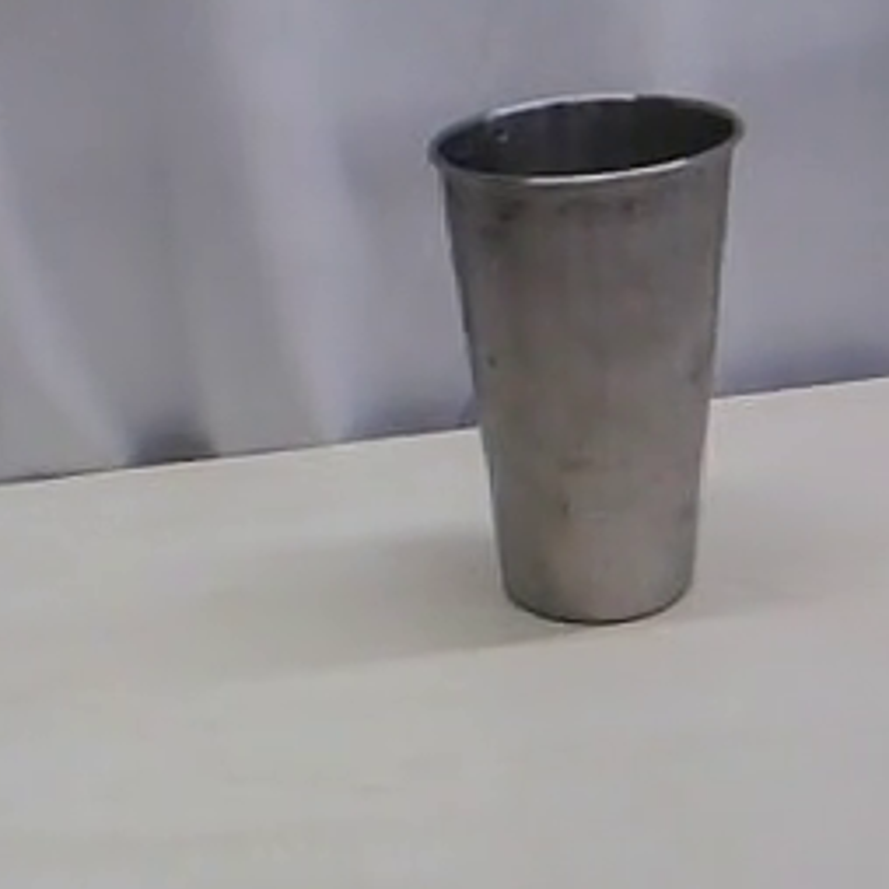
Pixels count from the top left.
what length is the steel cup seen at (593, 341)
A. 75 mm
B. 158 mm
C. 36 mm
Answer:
B. 158 mm
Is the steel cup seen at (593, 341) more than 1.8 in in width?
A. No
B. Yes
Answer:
B. Yes
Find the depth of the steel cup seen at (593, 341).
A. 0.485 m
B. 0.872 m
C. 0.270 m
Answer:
A. 0.485 m
